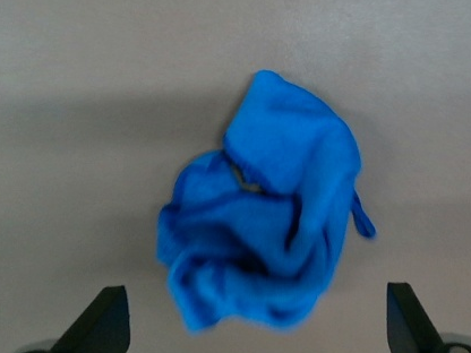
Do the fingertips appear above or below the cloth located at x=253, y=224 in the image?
Below
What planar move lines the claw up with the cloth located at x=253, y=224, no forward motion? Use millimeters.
Left 7 mm, up 0 mm
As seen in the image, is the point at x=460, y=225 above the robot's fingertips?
Yes
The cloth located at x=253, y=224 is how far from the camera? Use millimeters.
About 242 mm
